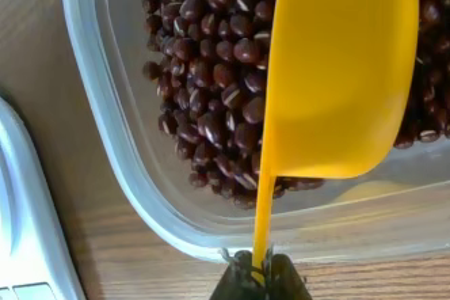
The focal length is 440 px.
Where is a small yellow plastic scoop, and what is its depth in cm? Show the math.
Location: (344, 34)
Opposite edges: (267, 92), (405, 106)
Apparent size = √((405 − 267)² + (106 − 92)²) = 139 px
Physical size ≈ 3.1 cm
Depth = focal length × physical size / apparent size = 440 × 3.1 / 139 = 9.8 cm
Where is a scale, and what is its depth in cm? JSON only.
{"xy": [16, 261], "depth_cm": 32.5}
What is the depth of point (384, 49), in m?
0.096
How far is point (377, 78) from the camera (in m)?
0.096
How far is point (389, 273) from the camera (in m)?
0.172
